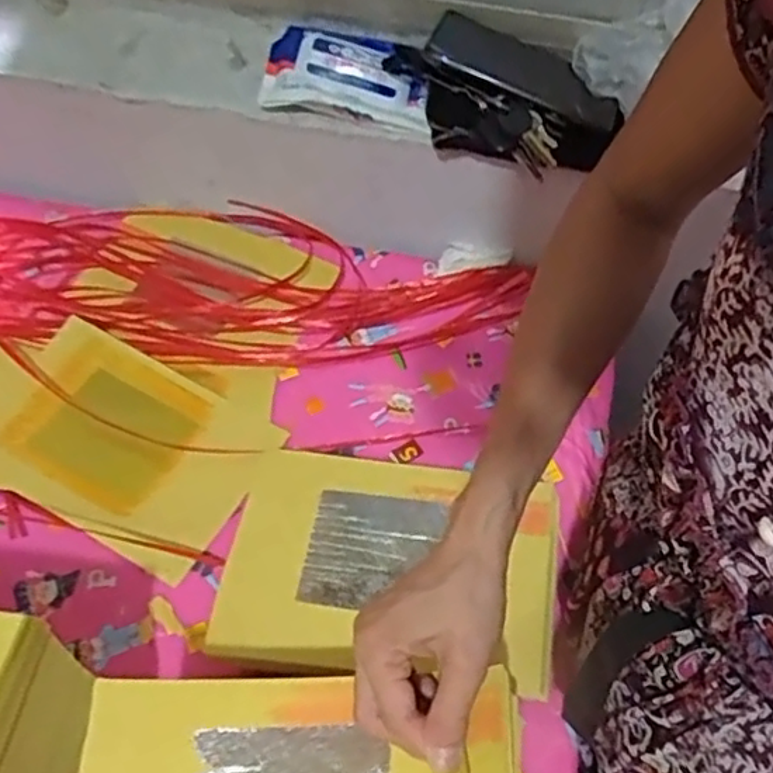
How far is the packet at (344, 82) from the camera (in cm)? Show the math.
Endpoints: (265, 63), (426, 93)
Real span ≈ 14.5 cm
Apparent span = √((426 - 265)² + (93 - 63)²) = 164 px
Focal length ≈ 790 px
Distance from the camera = focal length · real span / apparent span = 790 · 14.5 / 164 = 69.8 cm
